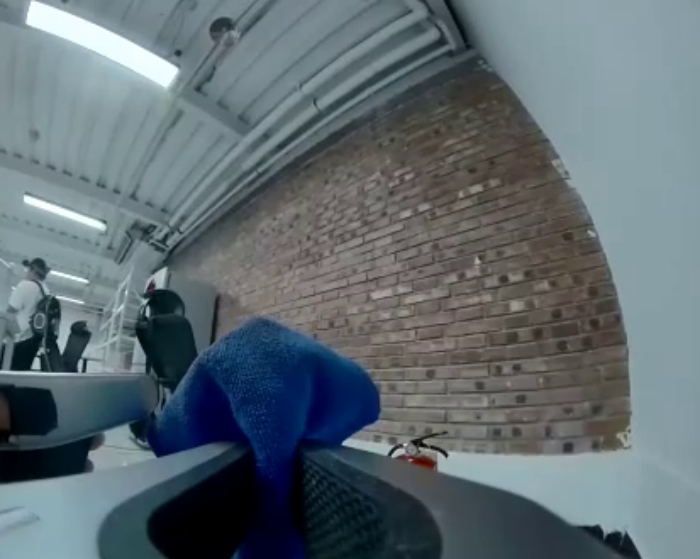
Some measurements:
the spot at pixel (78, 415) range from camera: 6.0 cm
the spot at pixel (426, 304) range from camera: 116.2 cm
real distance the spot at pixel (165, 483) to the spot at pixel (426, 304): 118.5 cm
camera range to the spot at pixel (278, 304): 166.6 cm
